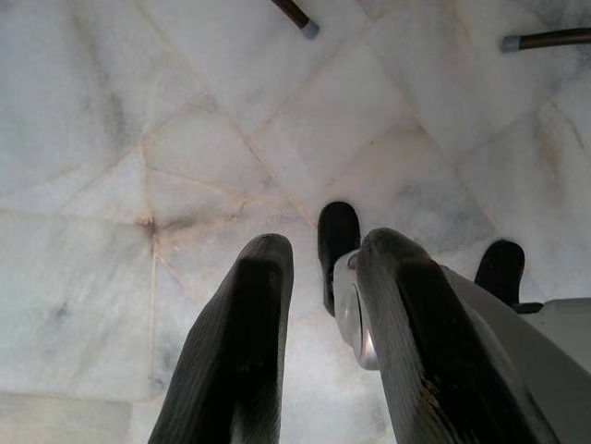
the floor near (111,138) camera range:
0.655 m
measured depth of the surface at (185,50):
0.644 m
